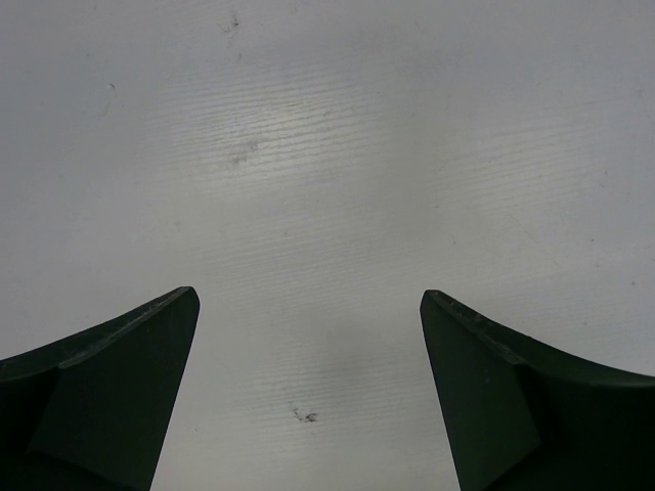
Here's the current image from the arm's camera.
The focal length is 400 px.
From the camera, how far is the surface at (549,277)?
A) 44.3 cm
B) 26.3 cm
B)
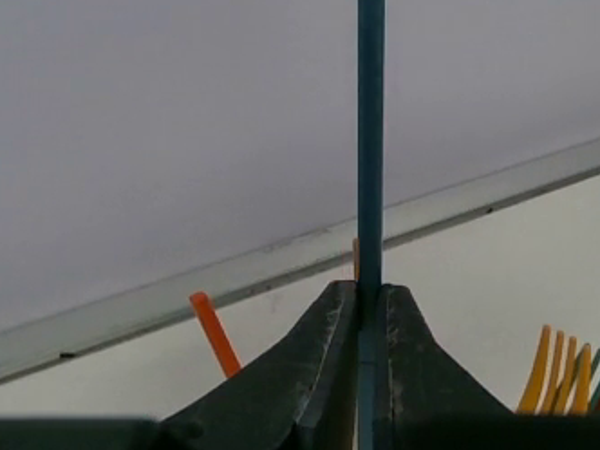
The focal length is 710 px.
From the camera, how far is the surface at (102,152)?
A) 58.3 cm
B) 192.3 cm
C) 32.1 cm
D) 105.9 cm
C)
